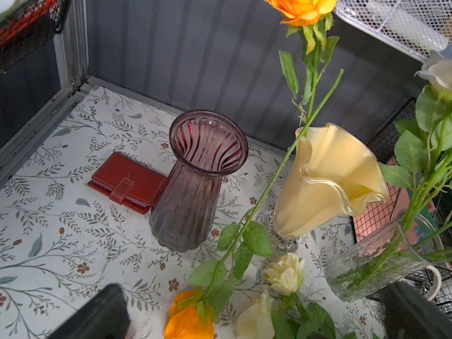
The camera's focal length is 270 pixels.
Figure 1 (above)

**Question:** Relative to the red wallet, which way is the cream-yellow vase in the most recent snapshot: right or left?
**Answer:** Right.

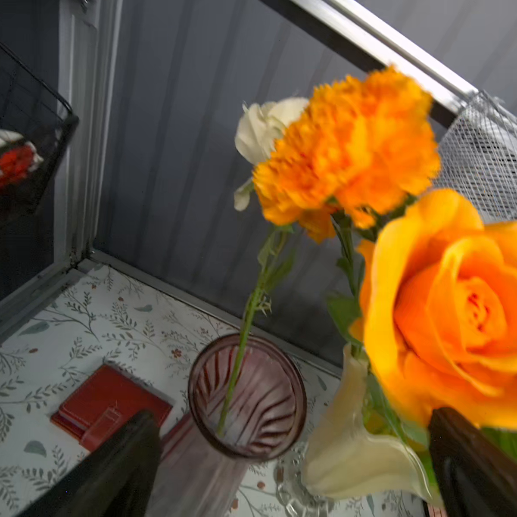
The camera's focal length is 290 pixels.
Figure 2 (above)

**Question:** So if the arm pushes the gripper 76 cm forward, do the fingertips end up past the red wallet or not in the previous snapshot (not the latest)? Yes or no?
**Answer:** Yes.

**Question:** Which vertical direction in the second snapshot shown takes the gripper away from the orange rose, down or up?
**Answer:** Down.

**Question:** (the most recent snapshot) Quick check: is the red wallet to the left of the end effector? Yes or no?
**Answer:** Yes.

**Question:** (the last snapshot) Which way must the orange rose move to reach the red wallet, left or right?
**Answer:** Left.

